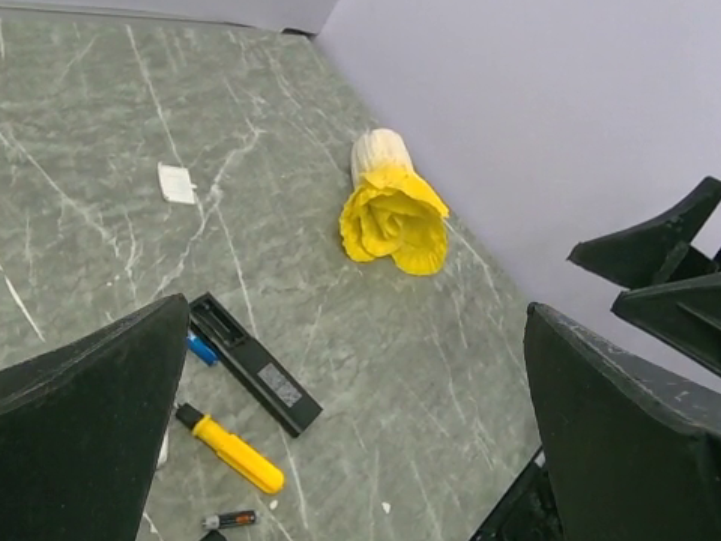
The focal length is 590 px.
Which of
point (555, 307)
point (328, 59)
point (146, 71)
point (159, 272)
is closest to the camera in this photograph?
point (159, 272)

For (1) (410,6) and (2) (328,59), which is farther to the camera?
(2) (328,59)

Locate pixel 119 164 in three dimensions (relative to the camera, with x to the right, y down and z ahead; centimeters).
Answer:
(-24.0, -10.6, 58.6)

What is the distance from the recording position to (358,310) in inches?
25.47

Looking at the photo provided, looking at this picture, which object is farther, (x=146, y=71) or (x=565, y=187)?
(x=565, y=187)

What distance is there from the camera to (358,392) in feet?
1.895

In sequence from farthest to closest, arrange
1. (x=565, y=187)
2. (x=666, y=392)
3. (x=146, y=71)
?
(x=565, y=187)
(x=146, y=71)
(x=666, y=392)

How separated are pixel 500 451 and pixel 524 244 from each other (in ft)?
1.117

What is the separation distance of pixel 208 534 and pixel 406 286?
1.225 feet

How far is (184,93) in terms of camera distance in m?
0.707

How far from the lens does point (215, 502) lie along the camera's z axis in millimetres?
444

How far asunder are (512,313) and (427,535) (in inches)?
14.41

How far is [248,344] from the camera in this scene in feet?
1.726

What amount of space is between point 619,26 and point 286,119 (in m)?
0.444

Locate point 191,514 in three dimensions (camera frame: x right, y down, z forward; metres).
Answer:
(-0.121, 0.174, 0.430)

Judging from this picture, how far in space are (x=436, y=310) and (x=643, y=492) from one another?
0.641 m

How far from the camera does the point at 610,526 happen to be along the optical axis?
3.71 inches

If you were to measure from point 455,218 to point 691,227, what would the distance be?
47.4 centimetres

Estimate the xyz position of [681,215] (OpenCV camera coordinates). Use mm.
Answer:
(232, -40, 415)

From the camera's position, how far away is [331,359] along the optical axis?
58.5 cm

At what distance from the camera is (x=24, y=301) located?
0.455m

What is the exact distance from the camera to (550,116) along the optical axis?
79.2cm

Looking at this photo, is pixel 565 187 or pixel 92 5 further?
pixel 565 187
